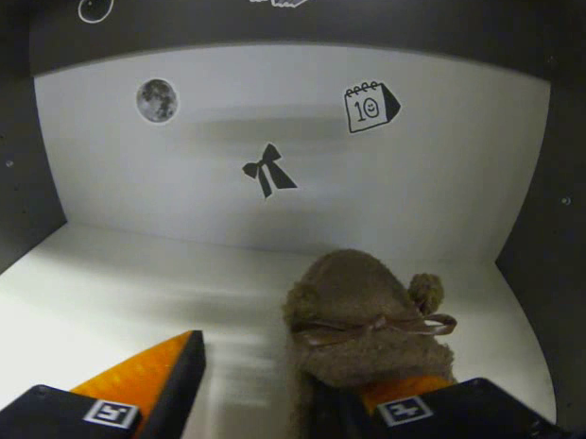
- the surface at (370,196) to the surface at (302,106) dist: 100 millimeters
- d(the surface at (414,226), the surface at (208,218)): 189 millimeters
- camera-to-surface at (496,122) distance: 197 millimeters
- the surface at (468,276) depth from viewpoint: 255 millimeters
